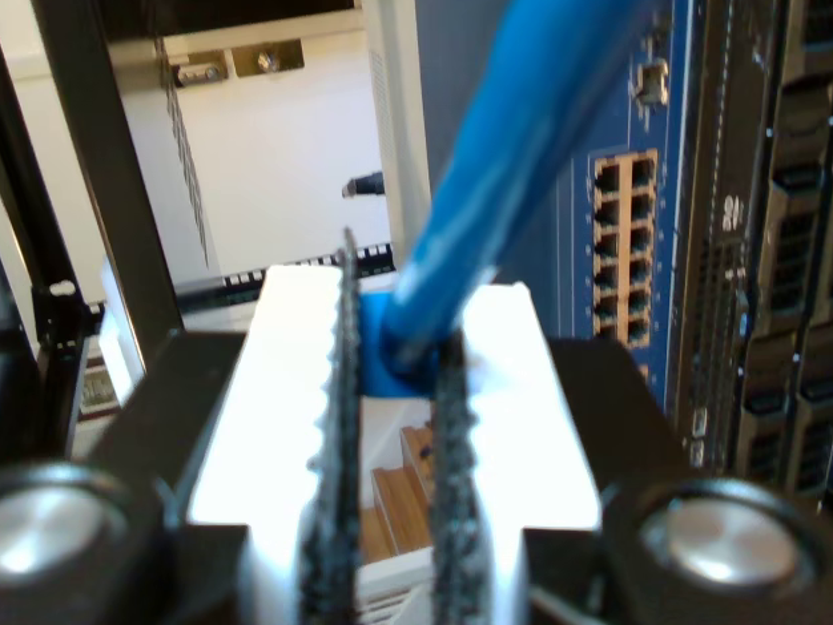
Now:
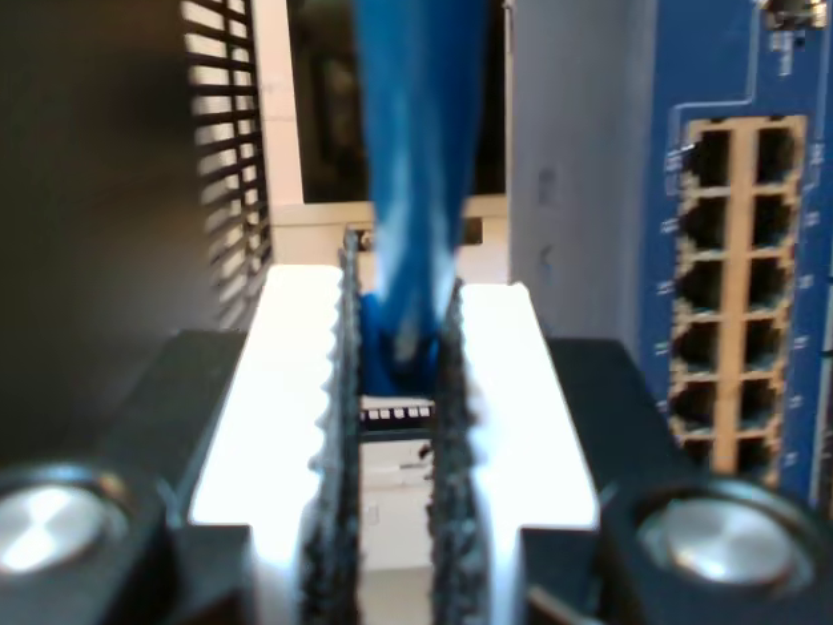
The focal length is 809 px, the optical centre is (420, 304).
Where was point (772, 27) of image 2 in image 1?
[639, 104]
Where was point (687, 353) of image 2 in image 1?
[596, 286]
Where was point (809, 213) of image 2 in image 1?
[661, 202]
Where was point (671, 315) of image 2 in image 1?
[588, 269]
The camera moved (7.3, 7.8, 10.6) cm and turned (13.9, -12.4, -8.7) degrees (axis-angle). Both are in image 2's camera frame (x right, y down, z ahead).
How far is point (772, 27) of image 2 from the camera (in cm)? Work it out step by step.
In image 1: (639, 104)
Lens distortion: small
Without the rotation = (639, 104) rotated by (-13.9, 12.4, 8.7) degrees = (849, 347)
Shift in y = 347 − 27 = 320 px
Pixels from centre = 347 − 304 = 43 px
Depth = (focal length × move down − pixels from centre × move ahead) / shift = (809 × 7.8 − 43 × 10.6) / 320 = (6310.2 − 455.8) / 320 = 5854.4 / 320 = 18.3 cm
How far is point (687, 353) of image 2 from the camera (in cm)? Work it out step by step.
In image 1: (596, 286)
Lens distortion: small
Without the rotation = (596, 286) rotated by (-13.9, 12.4, 8.7) degrees = (785, 536)
Shift in y = 536 − 353 = 183 px
Pixels from centre = 536 − 304 = 232 px
Depth = (focal length × move down − pixels from centre × move ahead) / shift = (809 × 7.8 − 232 × 10.6) / 183 = (6310.2 − 2459.2) / 183 = 3851 / 183 = 21.0 cm
